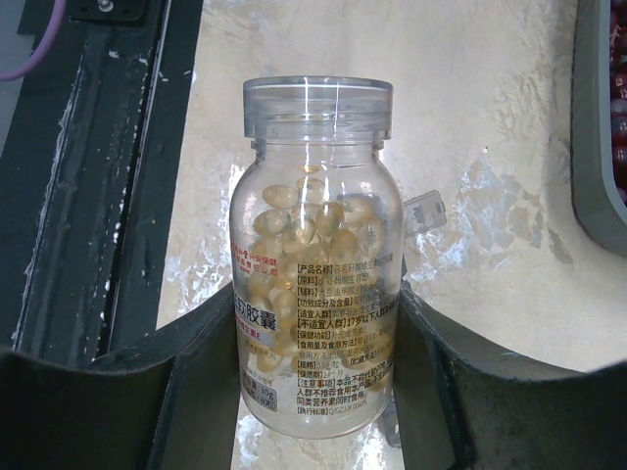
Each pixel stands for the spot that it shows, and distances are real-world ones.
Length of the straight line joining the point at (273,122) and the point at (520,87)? around 36 cm
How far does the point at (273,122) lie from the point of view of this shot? around 9 cm
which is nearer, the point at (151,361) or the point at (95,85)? the point at (151,361)
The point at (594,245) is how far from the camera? around 32 cm
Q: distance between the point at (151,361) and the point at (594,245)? around 36 cm
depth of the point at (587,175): around 30 cm
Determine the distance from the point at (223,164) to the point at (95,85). around 15 cm
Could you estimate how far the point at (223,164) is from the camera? around 34 cm
